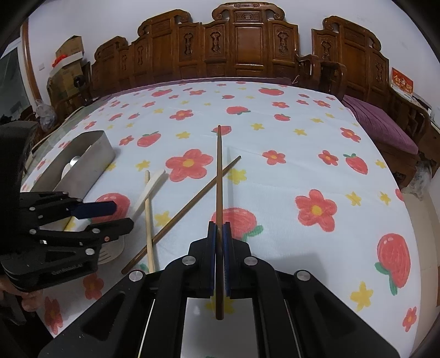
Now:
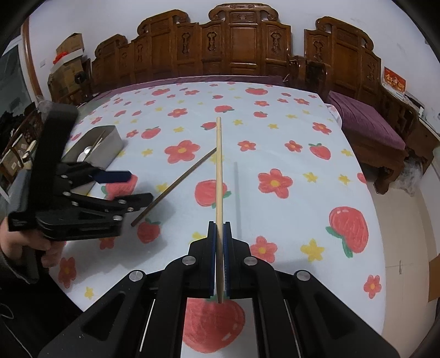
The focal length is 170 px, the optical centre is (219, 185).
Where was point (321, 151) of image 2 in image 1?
[357, 163]
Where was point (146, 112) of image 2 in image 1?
[145, 114]
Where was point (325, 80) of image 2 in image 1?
[340, 80]
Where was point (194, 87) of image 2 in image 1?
[199, 87]
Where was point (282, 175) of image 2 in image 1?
[323, 198]
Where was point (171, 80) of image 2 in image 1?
[173, 82]
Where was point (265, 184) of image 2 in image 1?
[306, 212]
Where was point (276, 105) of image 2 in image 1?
[296, 107]
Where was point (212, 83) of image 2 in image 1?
[219, 83]
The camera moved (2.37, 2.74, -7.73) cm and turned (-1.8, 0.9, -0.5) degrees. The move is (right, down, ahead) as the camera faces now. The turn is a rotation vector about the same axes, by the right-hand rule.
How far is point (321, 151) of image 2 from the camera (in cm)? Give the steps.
Match in image 1: (357, 163)
Lens distortion: too large to triangulate
Depth ≈ 29.4 cm
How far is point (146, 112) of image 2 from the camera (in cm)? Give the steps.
Match in image 1: (145, 114)
Lens distortion: too large to triangulate
Depth ≈ 46.4 cm
